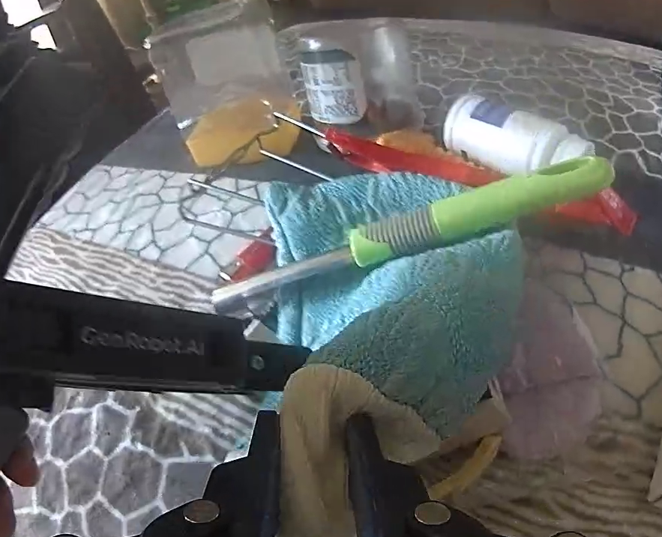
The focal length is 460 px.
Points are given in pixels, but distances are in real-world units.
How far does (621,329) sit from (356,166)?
0.201 metres

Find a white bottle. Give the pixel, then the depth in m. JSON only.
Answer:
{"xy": [513, 133], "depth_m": 0.248}

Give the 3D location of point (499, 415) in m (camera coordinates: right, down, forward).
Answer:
(0.065, 0.055, 0.162)

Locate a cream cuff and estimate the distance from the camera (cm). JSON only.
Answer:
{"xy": [319, 425], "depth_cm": 10.9}

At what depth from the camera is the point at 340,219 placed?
22.1 cm

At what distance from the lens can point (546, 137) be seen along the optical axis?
0.238m

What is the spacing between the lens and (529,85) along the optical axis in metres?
0.369

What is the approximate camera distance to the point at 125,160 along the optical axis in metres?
0.419

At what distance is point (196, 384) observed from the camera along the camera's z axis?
108mm

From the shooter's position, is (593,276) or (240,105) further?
(240,105)

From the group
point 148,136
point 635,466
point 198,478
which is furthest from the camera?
point 148,136

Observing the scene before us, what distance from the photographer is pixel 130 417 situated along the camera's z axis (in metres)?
0.212

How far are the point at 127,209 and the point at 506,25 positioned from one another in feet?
1.562

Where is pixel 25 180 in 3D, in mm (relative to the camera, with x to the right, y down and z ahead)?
(-84, -26, 106)

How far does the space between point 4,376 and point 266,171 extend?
0.275m

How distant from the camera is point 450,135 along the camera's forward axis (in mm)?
281

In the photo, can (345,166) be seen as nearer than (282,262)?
No

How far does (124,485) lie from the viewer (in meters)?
0.185

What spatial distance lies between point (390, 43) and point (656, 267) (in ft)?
0.710
